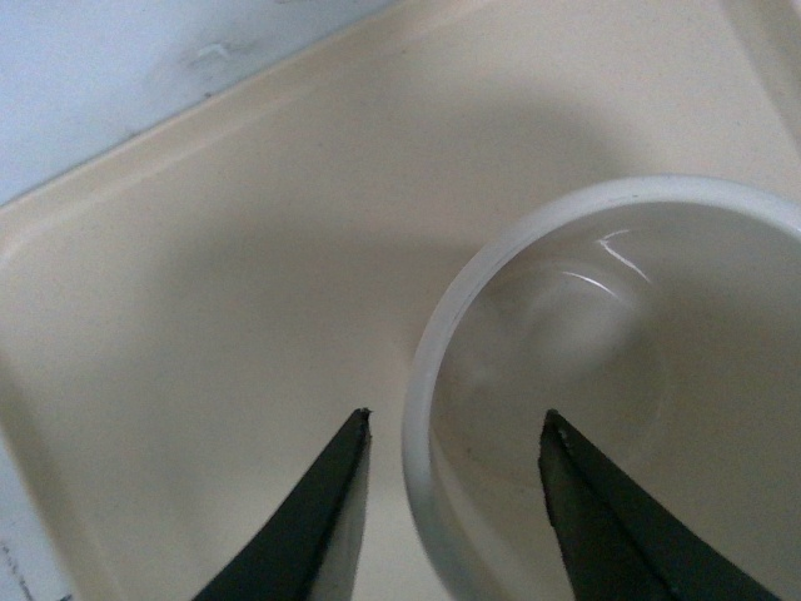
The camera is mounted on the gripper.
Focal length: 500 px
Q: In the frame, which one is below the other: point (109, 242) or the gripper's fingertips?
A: The gripper's fingertips.
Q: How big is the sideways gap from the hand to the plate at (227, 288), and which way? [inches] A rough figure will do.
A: Left: 3 inches.
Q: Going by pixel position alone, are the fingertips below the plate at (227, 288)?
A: Yes.
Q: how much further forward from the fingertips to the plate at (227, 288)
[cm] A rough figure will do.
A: 8 centimetres.
